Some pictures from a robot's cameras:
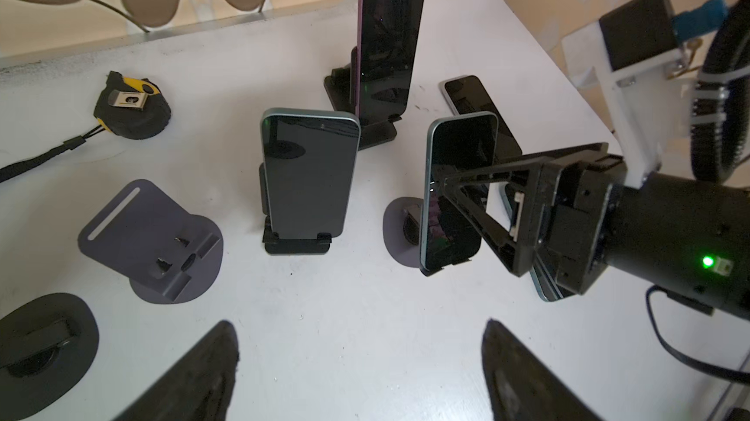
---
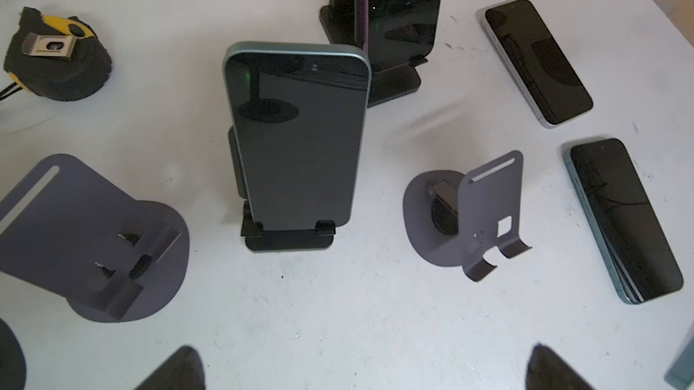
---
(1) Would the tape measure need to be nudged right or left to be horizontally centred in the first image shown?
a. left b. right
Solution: b
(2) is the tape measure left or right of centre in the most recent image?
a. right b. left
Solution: b
